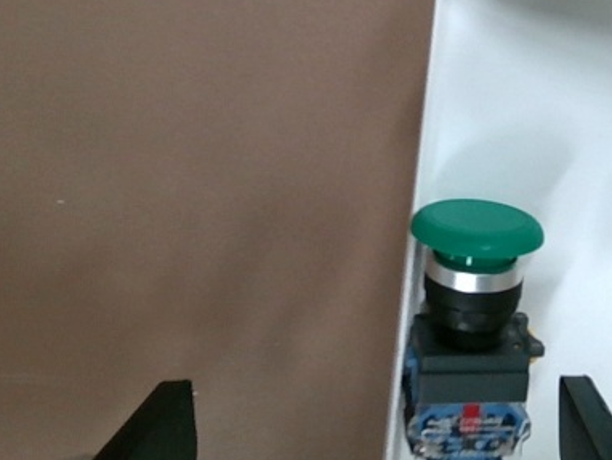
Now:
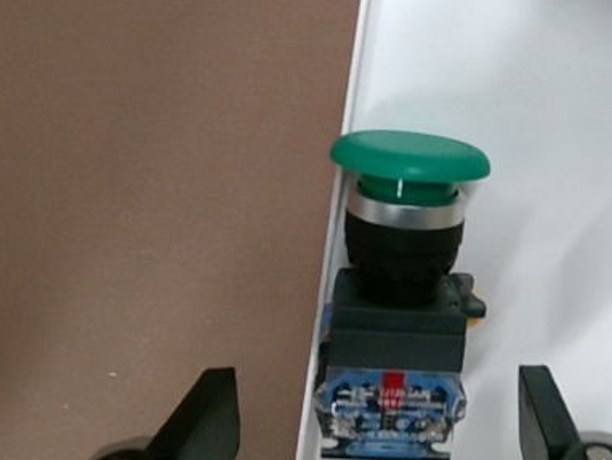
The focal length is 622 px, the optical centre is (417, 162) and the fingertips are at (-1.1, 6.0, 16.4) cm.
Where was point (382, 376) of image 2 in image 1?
[462, 408]
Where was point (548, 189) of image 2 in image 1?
[584, 232]
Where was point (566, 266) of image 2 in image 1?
[604, 298]
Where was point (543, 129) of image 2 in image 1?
[577, 182]
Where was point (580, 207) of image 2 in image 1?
out of view
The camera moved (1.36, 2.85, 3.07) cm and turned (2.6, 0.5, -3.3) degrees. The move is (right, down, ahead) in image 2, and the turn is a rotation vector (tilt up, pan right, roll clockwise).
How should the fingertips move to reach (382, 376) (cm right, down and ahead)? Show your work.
In image 1: (462, 408)
Lens distortion: small
With the camera's turn undone = (462, 408) rotated by (-2.6, -0.5, 3.3) degrees = (442, 443)
Parallax in y = 443 - 376 = 67 px
Pixels from centre = 443 - 162 = 281 px
Depth = (focal length * move down - pixels from centre * move ahead) / parallax = (622 * 2.85 - 281 * 3.07) / 67 = (1772.7 - 862.67) / 67 = 910.03 / 67 = 13.6 cm
Right of the camera = (x - centre x) * depth / focal length = (382 - 417) * 13.6 / 622 = -0.8 cm
Down from the camera = (y - centre y) * depth / focal length = (376 - 162) * 13.6 / 622 = 4.7 cm
From the fingertips = (right, down, depth) - fingertips = (-0.8, 4.7, 13.6) - (-1.1, 6.0, 16.4) = (0.3, -1.3, -2.8) cm
Between the fingers? maybe
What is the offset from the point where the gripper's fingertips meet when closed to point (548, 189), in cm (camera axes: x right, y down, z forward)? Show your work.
In image 1: (584, 232)
Lens distortion: small
With the camera's turn undone = (584, 232) rotated by (-2.6, -0.5, 3.3) degrees = (574, 270)
Parallax in y = 270 - 189 = 81 px
Pixels from centre = 270 - 162 = 108 px
Depth = (focal length * move down - pixels from centre * move ahead) / parallax = (622 * 2.85 - 108 * 3.07) / 81 = (1772.7 - 331.56) / 81 = 1441.14 / 81 = 17.8 cm
Right of the camera = (x - centre x) * depth / focal length = (548 - 417) * 17.8 / 622 = 3.7 cm
Down from the camera = (y - centre y) * depth / focal length = (189 - 162) * 17.8 / 622 = 0.8 cm
From the fingertips = (right, down, depth) - fingertips = (3.7, 0.8, 17.8) - (-1.1, 6.0, 16.4) = (4.8, -5.2, 1.4) cm
Between the fingers? no
